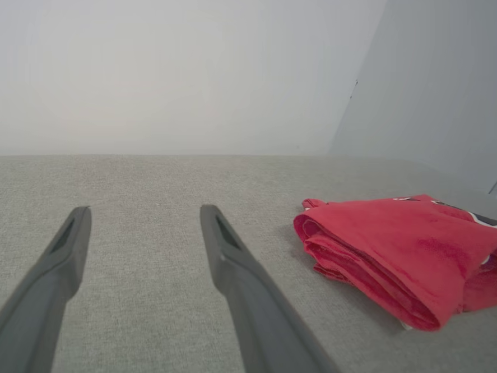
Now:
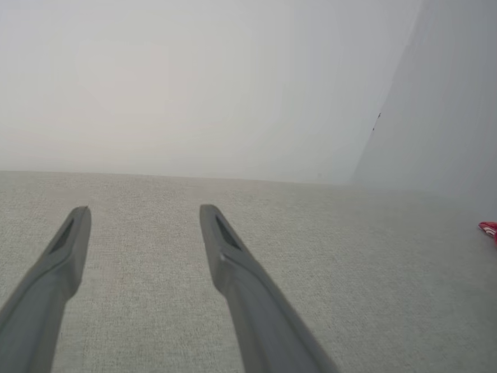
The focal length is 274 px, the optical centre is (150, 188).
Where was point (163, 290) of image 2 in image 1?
[129, 285]
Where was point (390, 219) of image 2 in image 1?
[371, 189]
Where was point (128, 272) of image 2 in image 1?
[88, 267]
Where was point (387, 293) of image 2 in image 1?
hidden
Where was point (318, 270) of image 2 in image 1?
[300, 249]
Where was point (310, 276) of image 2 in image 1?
[291, 257]
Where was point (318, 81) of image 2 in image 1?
[295, 46]
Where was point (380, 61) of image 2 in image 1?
[358, 23]
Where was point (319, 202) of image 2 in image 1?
[298, 175]
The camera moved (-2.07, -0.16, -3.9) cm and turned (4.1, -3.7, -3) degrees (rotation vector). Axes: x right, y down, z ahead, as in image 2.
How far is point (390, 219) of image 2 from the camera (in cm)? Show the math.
Same point in image 1: (371, 189)
Lens distortion: too large to triangulate
Depth ~ 41.3 cm
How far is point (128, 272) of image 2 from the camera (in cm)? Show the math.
Same point in image 1: (88, 267)
Lens distortion: small
Without the rotation = (88, 267) rotated by (-4.1, 3.7, 3) degrees = (101, 285)
Shift in x = 101 - 128 = -27 px
Pixels from centre = 101 - 150 = -49 px
Depth = (focal length * move right - pixels from centre * move ahead) / shift = (274 * (-2.07) - (-49) * (-3.9)) / (-27) = (-567.18 - 191.1) / (-27) = -758.28 / (-27) = 28.1 cm
